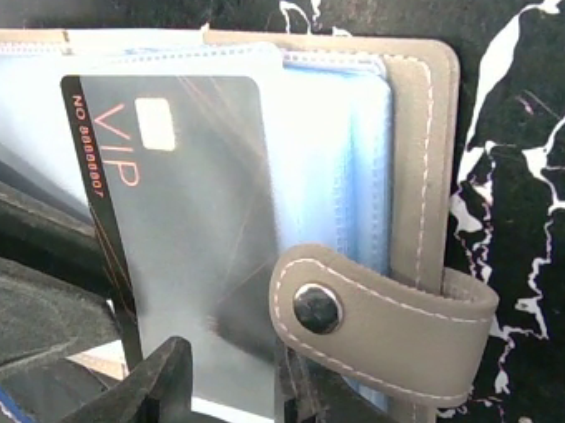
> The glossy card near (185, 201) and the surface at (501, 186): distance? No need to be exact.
roughly 68mm
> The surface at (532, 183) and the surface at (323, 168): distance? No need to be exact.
roughly 37mm
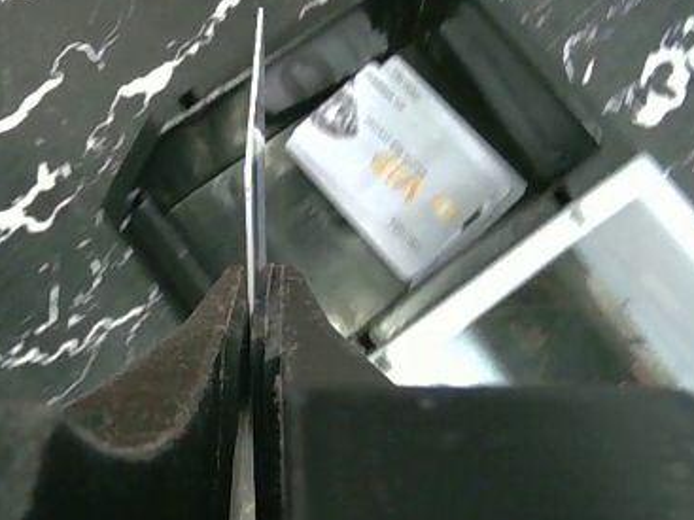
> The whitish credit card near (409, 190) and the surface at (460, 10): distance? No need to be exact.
roughly 83mm
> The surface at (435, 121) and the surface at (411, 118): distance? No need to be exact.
roughly 12mm
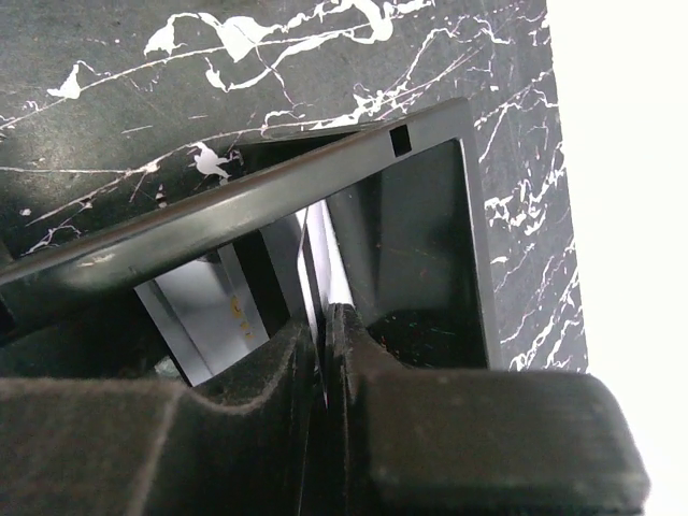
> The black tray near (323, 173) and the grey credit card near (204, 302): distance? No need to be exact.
roughly 82mm
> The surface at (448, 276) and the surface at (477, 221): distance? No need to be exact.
roughly 24mm
